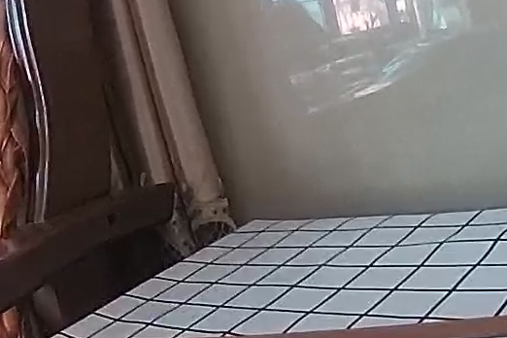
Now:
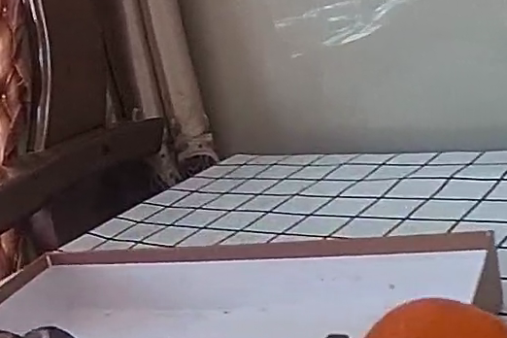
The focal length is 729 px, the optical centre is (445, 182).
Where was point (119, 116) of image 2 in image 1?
[126, 181]
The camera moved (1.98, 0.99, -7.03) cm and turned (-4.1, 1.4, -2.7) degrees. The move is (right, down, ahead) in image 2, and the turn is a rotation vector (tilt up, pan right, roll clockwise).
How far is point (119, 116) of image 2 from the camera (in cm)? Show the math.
Match in image 1: (126, 181)
Lens distortion: too large to triangulate
Depth ≈ 85.3 cm
